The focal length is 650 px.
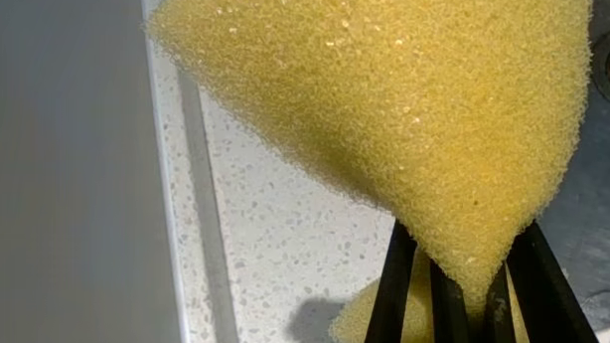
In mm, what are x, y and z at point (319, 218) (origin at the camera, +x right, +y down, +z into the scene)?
(10, 27, 374)

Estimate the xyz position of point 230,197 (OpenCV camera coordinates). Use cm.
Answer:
(-4.2, 1.6, 39.2)

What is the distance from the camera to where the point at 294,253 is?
367 mm

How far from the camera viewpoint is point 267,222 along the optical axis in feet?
1.24

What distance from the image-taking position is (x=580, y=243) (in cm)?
44.5

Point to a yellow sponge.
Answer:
(407, 53)

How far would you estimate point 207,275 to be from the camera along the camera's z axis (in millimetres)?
326

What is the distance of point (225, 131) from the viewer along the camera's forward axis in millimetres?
415

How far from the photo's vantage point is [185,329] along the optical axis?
1.023 ft

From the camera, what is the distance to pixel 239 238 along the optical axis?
14.88 inches

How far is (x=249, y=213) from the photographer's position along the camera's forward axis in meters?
0.38
